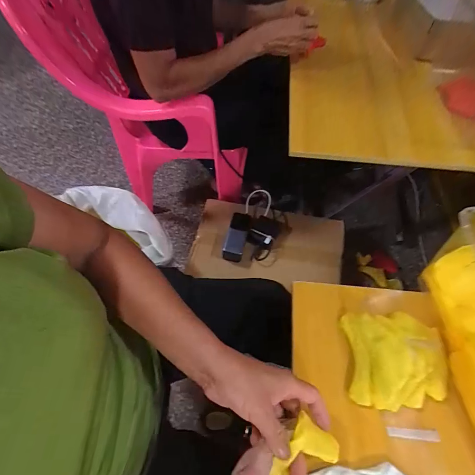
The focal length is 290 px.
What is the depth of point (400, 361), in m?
0.344
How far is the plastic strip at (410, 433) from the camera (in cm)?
35.1
